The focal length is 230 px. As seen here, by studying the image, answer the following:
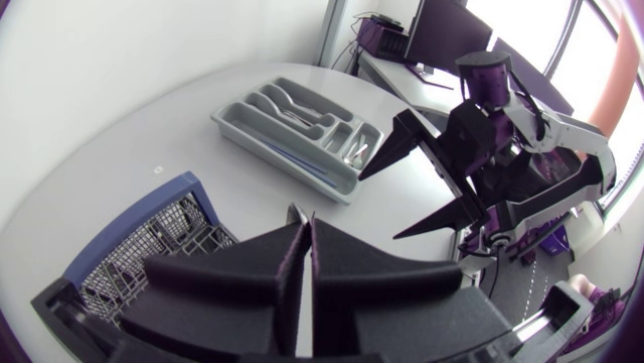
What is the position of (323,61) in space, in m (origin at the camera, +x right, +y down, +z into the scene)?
(0.047, -0.448, 0.920)

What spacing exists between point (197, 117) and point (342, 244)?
22.97 inches

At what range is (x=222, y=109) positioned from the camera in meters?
0.489

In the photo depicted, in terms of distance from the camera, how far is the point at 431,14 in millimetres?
865

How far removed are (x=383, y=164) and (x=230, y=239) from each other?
19.4cm

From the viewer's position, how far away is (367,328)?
3.3 cm

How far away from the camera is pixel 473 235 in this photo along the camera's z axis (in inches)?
14.77

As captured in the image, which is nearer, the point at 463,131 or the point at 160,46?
the point at 463,131

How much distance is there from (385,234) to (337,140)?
26.3 cm

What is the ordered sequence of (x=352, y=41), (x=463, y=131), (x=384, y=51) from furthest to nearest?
(x=352, y=41) → (x=384, y=51) → (x=463, y=131)

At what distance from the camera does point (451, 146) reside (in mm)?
208

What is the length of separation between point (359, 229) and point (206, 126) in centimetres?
43.1

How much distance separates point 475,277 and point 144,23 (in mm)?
988

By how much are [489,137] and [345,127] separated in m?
0.434

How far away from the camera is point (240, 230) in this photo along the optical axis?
0.370m

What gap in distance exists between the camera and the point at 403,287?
3.7 centimetres

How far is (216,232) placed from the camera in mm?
239

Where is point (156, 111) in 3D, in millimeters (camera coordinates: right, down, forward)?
(-441, -150, 524)

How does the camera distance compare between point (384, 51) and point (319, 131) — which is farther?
point (384, 51)

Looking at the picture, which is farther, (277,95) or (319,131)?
(277,95)

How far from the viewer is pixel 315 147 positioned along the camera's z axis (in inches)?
19.27

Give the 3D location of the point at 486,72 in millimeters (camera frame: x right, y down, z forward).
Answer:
(205, -109, 195)

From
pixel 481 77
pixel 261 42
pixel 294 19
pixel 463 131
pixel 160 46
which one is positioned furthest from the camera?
pixel 294 19
